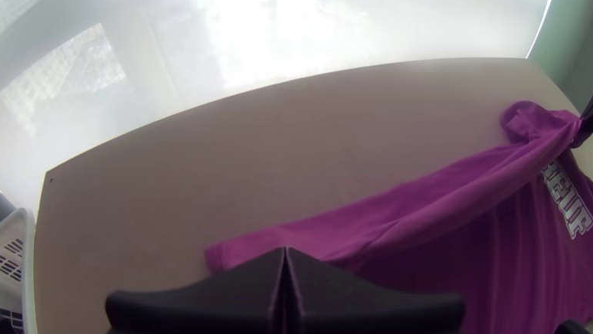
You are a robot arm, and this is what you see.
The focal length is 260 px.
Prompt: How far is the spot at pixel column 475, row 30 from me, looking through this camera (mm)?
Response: ~542 mm

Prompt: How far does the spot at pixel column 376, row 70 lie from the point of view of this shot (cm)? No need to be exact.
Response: ~39 cm

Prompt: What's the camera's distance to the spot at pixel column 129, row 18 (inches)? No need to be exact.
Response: ~12 in

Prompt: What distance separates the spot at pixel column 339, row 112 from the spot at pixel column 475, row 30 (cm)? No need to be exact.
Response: ~59 cm

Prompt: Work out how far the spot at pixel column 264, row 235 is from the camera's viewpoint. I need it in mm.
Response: ~237 mm

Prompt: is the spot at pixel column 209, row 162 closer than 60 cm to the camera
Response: Yes

